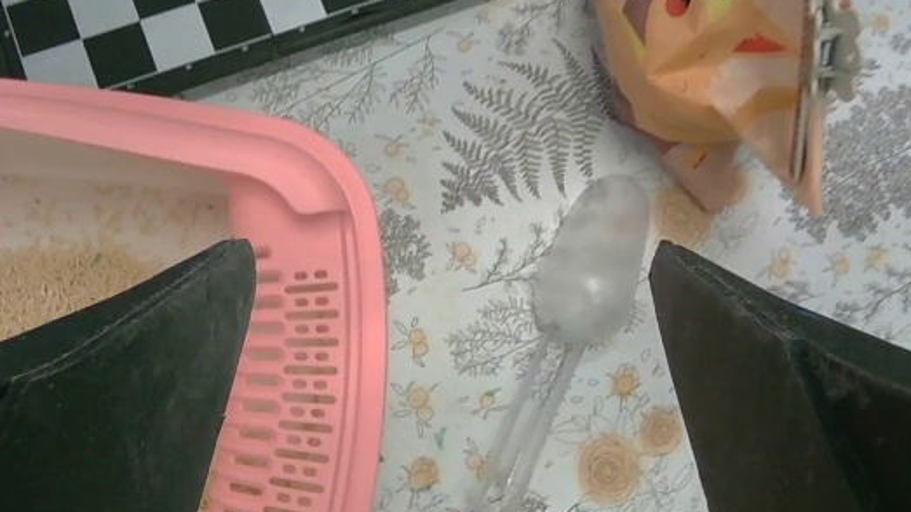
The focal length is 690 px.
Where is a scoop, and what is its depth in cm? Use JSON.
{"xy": [584, 284], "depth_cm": 43.0}
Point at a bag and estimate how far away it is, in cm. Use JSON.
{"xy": [730, 28], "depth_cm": 37.6}
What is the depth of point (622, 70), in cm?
42.0
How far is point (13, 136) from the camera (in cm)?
30.6
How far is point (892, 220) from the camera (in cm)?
48.8
